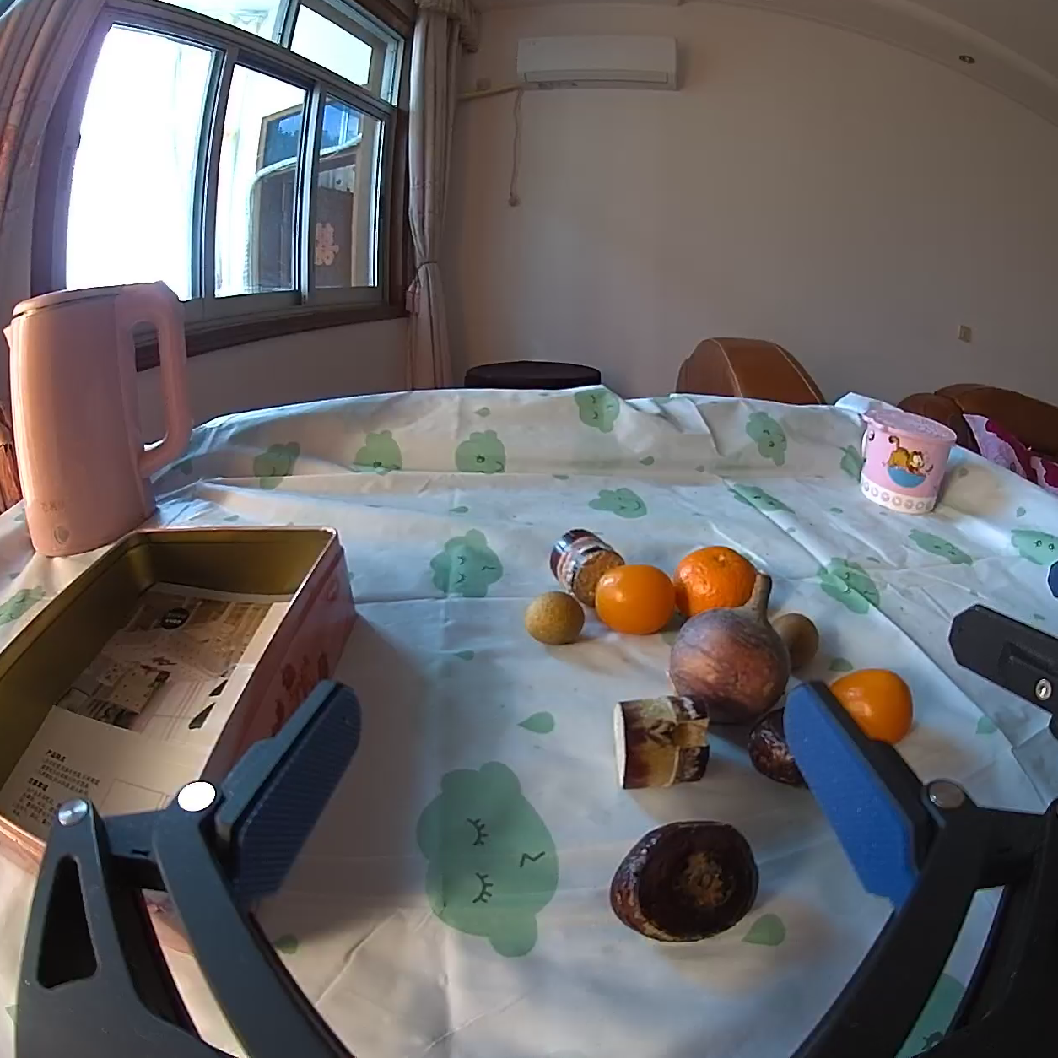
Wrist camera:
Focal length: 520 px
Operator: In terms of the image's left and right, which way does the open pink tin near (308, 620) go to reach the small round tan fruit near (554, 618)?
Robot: Right
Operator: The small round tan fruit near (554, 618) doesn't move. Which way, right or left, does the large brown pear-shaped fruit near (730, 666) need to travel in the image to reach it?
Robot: Left
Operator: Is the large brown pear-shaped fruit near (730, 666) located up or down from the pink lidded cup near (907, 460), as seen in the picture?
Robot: Down
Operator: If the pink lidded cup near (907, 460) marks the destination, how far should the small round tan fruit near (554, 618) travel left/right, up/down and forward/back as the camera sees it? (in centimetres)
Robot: Right by 32.4 centimetres, up by 11.0 centimetres and forward by 17.1 centimetres
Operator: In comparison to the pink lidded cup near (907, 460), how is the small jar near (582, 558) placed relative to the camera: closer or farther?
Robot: Closer
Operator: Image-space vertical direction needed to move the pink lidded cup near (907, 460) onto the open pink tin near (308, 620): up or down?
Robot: Down
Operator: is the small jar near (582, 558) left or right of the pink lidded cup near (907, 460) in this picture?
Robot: Left
